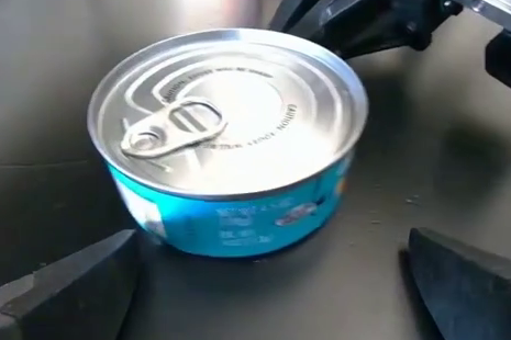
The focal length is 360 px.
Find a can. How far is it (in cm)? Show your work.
Position in the image: (229, 146)
Edges: (92, 142), (356, 142)
Size in pixels = 356 − 92 = 264 px
Actual size ≈ 7.2 cm
Depth = focal length × actual size ÷ size in pixels = 360 × 7.2 ÷ 264 = 9.8 cm
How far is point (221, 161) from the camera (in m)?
0.094
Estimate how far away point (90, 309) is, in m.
0.079
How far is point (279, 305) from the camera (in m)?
0.104
